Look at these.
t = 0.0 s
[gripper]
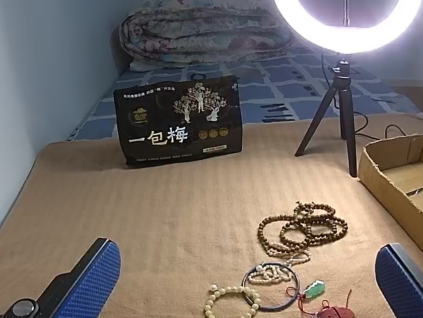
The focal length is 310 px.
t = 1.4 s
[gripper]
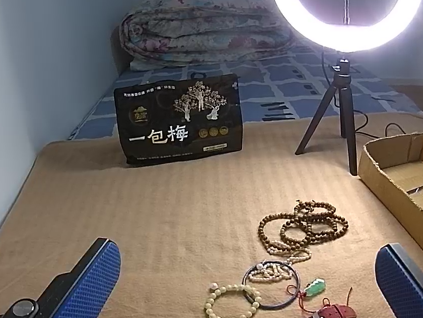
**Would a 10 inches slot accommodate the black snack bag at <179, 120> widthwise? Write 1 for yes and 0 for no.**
1

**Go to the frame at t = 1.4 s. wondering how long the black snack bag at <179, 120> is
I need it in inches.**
~9 inches

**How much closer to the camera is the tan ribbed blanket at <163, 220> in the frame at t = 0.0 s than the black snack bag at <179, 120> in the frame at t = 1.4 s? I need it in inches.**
4 inches

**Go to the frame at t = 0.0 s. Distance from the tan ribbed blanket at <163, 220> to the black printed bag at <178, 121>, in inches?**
~8 inches

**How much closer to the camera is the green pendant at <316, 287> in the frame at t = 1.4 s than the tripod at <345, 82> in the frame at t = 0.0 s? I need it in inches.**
7 inches

